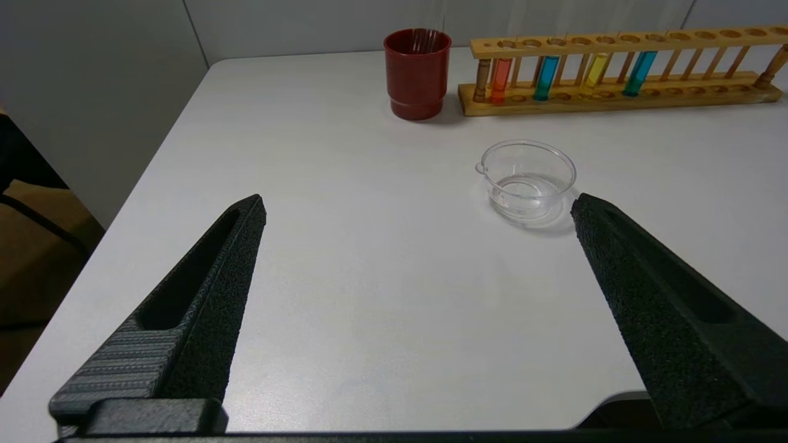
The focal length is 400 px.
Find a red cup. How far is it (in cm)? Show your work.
Pixel: (417, 71)
Edges: (386, 74), (447, 74)
Span in the image = 447 - 386 = 61 px
Actual span: about 7.3 cm
Depth = focal length * actual span / span in the image = 400 * 7.3 / 61 = 47.9 cm
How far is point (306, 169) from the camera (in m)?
0.45
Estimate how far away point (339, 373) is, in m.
0.29
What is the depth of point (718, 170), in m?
0.42
